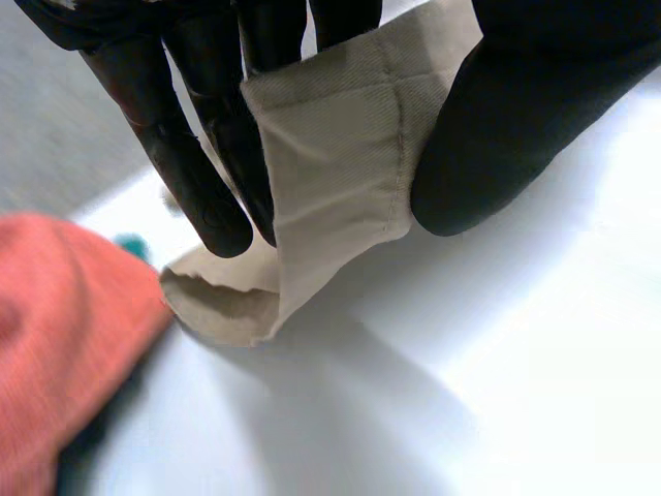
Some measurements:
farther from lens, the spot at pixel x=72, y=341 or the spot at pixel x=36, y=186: the spot at pixel x=36, y=186
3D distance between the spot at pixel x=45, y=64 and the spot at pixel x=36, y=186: 0.159 m
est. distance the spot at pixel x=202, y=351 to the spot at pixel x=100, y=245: 0.113 m
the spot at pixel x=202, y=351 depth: 0.275 m
